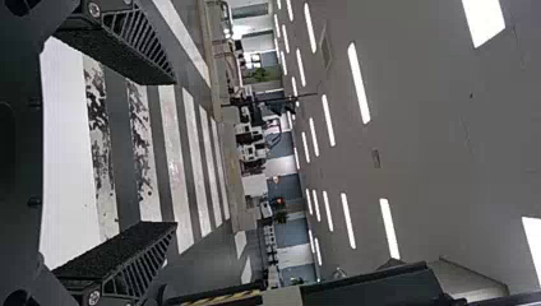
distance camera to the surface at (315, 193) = 1048.9 cm.
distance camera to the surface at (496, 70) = 182.2 cm.
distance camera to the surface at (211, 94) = 650.0 cm.
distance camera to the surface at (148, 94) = 284.8 cm.
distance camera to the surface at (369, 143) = 434.8 cm.
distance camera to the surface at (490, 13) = 178.0 cm.
